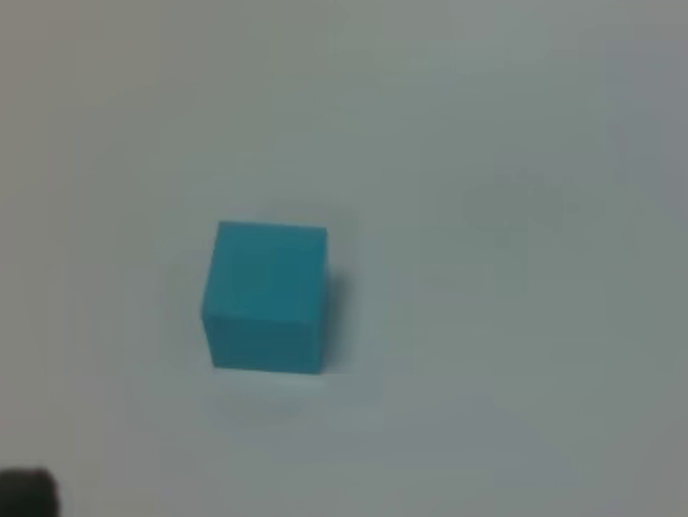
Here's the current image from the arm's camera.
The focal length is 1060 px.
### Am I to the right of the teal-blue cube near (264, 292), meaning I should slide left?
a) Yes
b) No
a

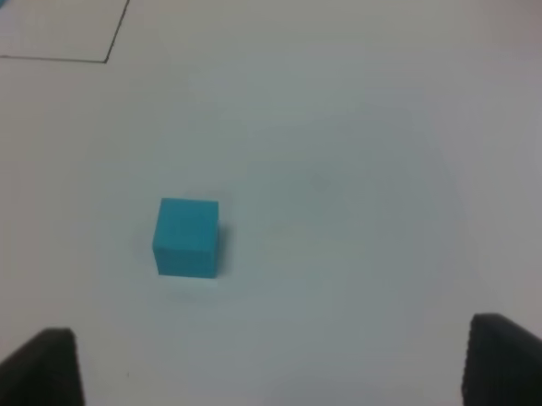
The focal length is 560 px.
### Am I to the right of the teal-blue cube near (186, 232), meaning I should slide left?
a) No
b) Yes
b

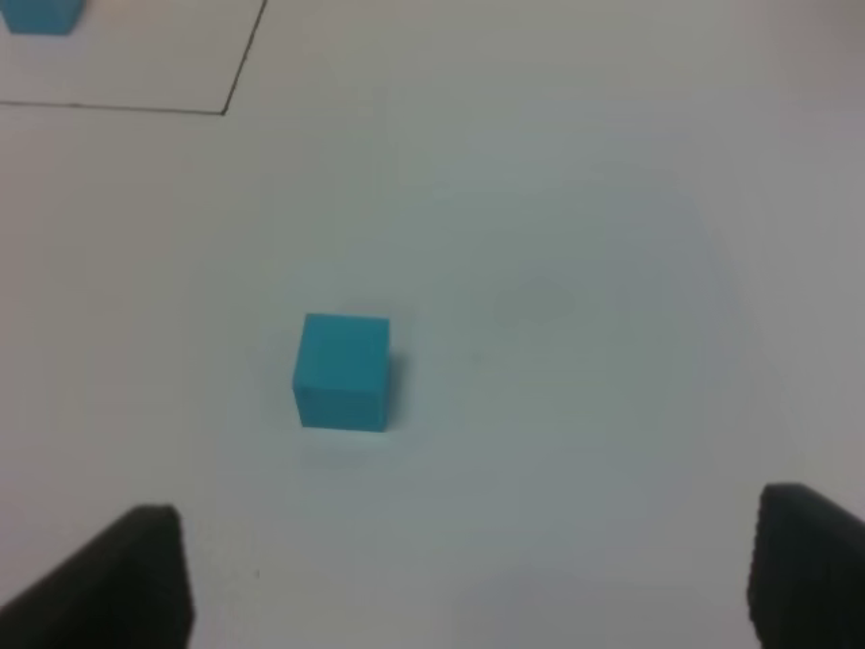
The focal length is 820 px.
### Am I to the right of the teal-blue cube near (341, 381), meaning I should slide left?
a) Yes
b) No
a

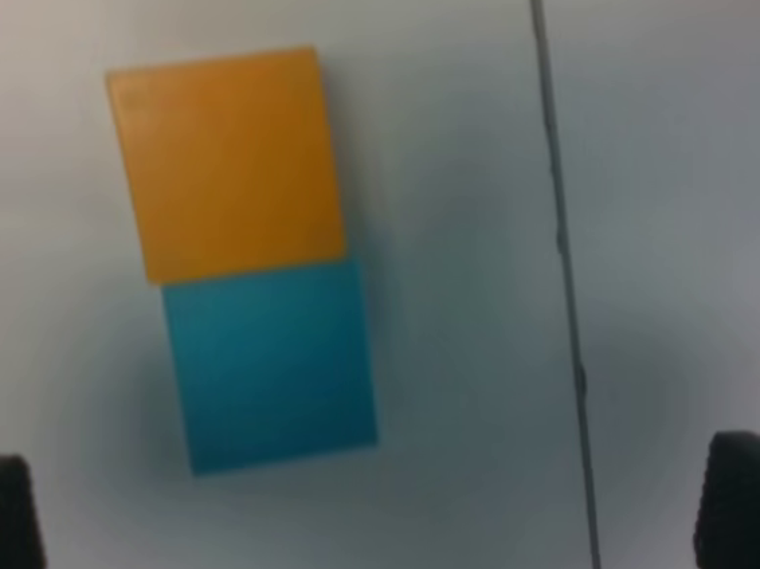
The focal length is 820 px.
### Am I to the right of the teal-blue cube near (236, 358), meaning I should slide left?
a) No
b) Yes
b

